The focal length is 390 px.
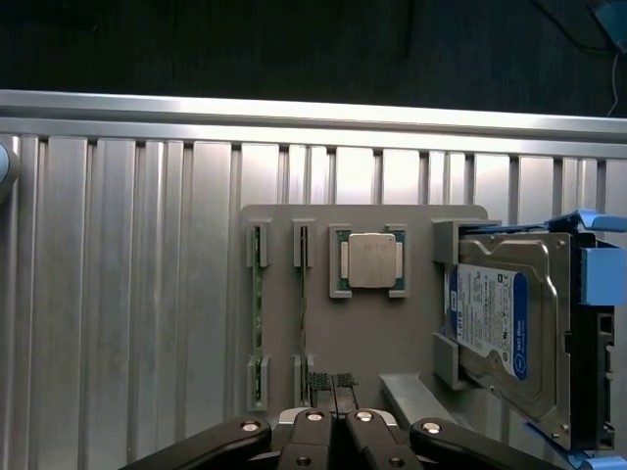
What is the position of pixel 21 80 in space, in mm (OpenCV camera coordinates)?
(-855, -466, 1119)

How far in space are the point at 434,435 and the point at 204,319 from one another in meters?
0.254

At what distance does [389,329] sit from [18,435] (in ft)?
1.039

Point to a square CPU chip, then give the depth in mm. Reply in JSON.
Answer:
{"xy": [370, 259], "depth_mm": 305}

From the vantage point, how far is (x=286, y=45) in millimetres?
1170

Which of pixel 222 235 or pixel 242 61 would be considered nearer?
pixel 222 235

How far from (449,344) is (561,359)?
116 mm

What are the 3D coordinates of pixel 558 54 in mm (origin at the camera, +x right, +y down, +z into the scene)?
(792, -596, 1226)

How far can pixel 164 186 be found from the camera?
0.321m

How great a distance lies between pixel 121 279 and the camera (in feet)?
1.043

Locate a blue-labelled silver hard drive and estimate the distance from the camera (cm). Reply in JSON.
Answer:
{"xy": [499, 322], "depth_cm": 23.1}

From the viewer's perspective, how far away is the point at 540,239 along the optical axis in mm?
195

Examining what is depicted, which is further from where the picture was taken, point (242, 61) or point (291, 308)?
point (242, 61)

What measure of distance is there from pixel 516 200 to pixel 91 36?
50.76 inches

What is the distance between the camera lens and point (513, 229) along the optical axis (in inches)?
9.24

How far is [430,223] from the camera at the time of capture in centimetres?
32.3

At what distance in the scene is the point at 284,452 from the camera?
3.43 inches

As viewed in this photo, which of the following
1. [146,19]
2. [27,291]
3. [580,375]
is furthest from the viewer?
[146,19]

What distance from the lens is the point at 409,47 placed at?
1.194 metres
